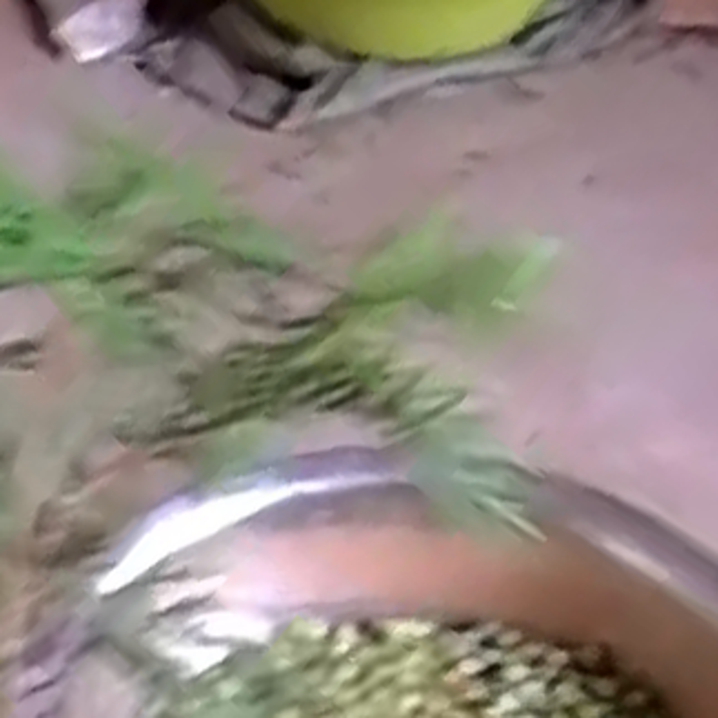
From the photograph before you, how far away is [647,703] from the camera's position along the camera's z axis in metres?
0.98

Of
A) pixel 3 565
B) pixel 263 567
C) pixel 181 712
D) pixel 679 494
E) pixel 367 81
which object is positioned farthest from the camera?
pixel 367 81

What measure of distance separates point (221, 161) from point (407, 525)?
68.3cm

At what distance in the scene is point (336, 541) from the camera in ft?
3.48

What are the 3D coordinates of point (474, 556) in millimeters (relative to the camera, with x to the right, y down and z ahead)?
(73, 127, 1034)

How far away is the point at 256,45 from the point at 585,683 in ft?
2.56

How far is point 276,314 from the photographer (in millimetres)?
515

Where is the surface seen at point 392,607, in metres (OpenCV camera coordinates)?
(0.022, 0.167, 1.069)

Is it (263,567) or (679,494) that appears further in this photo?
(679,494)

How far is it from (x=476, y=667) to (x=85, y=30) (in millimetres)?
882

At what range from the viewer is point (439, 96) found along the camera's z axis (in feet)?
5.19

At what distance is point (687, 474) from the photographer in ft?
4.19

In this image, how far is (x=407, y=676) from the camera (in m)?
1.01

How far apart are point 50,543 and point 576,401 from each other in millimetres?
928

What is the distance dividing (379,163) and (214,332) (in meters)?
1.05

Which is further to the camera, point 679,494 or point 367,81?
point 367,81

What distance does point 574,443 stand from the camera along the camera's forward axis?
1302 millimetres

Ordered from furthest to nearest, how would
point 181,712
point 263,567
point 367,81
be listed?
point 367,81
point 263,567
point 181,712

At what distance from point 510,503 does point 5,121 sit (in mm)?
960

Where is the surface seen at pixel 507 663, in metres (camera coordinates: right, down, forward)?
(0.094, 0.195, 1.027)

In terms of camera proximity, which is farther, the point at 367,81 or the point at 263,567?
the point at 367,81

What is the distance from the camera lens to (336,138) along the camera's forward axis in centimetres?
155.7

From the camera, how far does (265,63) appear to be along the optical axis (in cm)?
155.8
